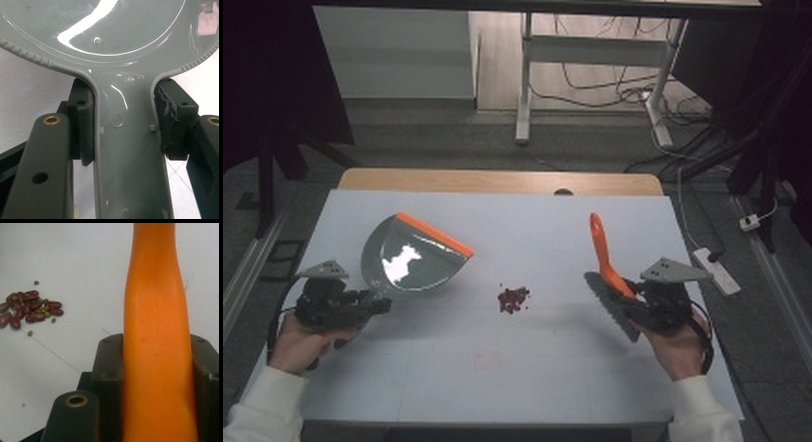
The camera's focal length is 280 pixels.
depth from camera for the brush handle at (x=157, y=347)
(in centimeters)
Roughly 8.8 cm from the viewpoint.
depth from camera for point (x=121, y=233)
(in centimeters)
Roughly 35.6 cm from the viewpoint.
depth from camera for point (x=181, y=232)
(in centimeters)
Roughly 35.3 cm from the viewpoint.
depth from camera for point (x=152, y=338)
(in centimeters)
Roughly 9.0 cm from the viewpoint.
